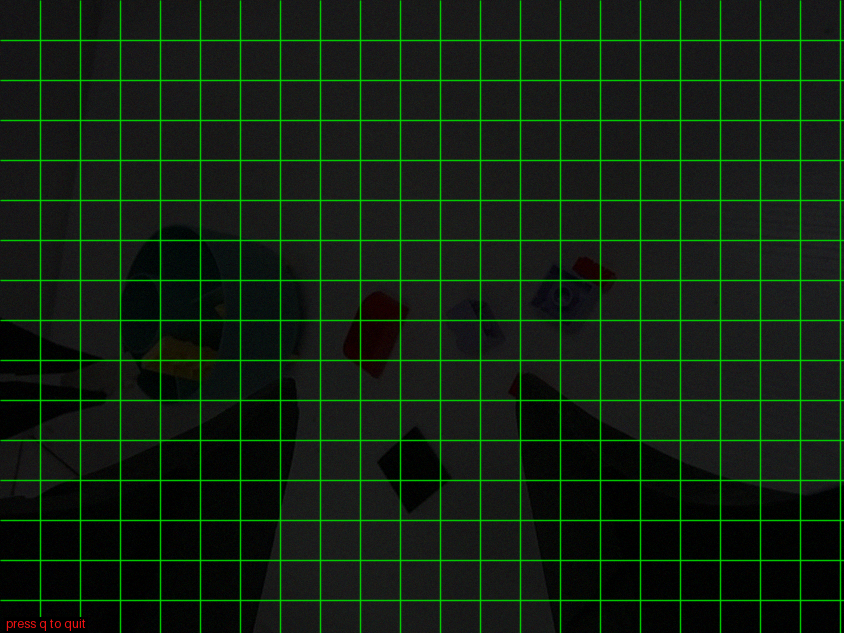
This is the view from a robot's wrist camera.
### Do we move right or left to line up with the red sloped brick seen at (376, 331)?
left

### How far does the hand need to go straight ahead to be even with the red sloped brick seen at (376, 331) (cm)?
16.9

